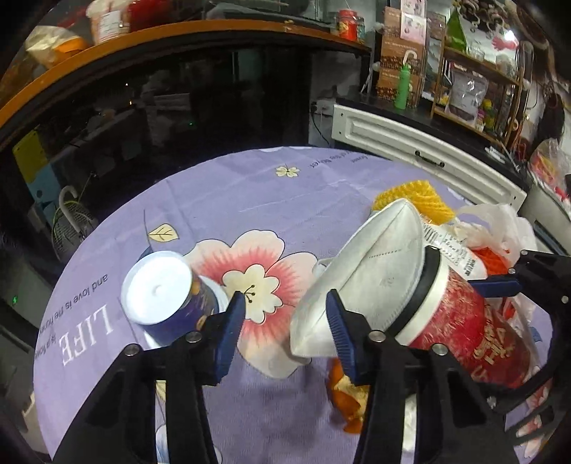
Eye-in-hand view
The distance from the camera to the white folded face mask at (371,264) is 119 mm.
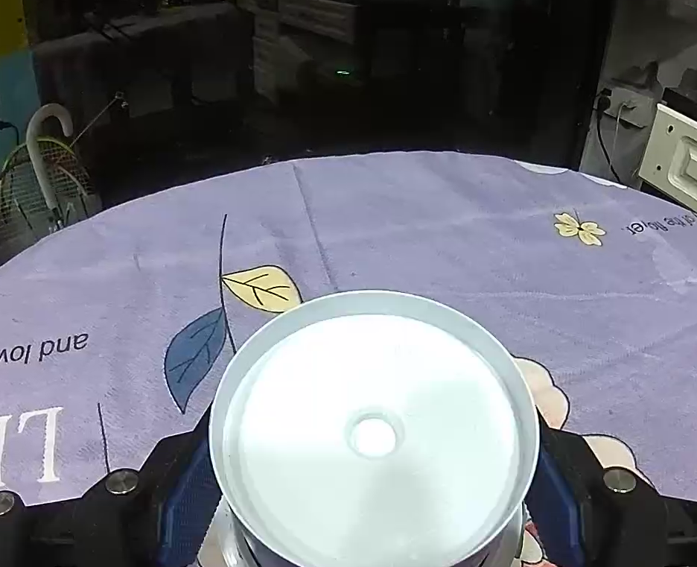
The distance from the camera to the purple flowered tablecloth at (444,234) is 271 mm.
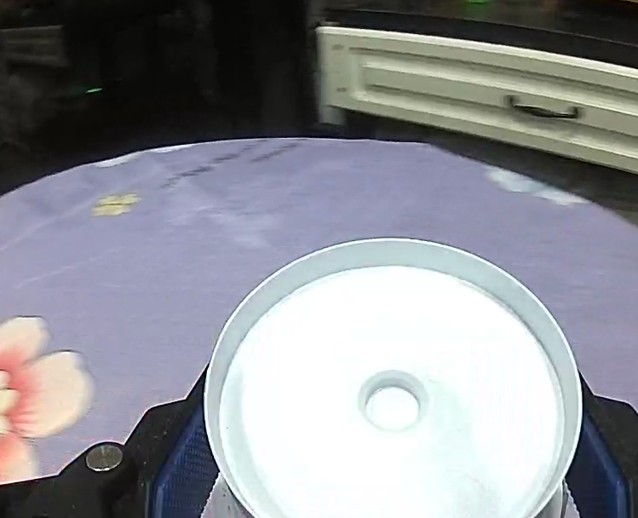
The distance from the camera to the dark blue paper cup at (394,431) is 78 mm.
